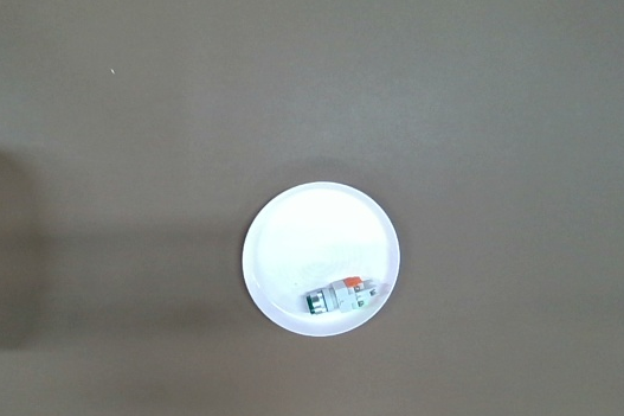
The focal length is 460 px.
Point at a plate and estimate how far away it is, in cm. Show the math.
Location: (322, 234)
Edge pixels: (243, 258), (399, 258)
Span in the image = 399 − 243 = 156 px
True span ≈ 18.6 cm
Depth = focal length × true span / span in the image = 460 × 18.6 / 156 = 54.8 cm
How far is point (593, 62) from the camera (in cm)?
50.3
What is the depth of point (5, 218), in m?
0.556
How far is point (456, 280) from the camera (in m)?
0.560
